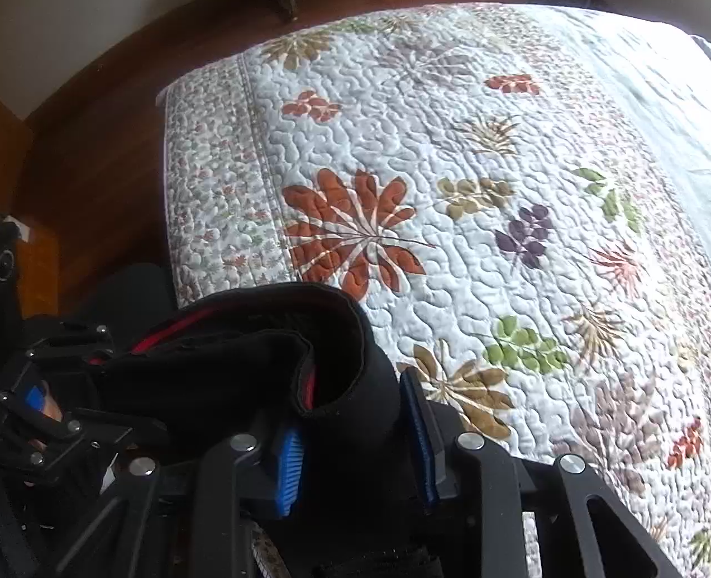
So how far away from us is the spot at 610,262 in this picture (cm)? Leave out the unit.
34.5
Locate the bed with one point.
468,143
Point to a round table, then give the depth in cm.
Not found.
